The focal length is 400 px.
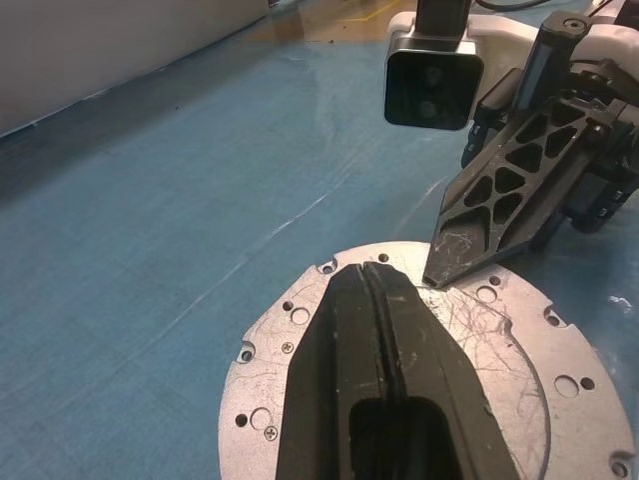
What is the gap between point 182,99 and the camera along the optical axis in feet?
1.447

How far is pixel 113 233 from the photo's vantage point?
0.840ft

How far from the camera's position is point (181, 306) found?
0.196 meters

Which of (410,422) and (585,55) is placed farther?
(585,55)

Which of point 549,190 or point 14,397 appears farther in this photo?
point 14,397

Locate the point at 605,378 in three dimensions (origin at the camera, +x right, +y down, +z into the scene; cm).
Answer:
(6.7, 3.2, 9.3)

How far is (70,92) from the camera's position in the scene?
0.519 m

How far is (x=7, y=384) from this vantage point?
17.6 centimetres

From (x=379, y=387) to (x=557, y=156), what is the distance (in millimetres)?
106

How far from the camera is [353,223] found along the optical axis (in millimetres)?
222

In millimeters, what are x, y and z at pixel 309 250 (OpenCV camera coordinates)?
(-6, 3, 211)

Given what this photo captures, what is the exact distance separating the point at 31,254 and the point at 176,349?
15.2 cm

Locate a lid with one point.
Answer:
(301,330)

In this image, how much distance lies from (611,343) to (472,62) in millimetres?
118

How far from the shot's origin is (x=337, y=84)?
38.4 cm

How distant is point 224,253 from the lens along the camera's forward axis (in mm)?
222

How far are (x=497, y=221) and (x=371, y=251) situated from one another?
0.040 meters

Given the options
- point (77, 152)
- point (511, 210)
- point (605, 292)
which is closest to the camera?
point (511, 210)
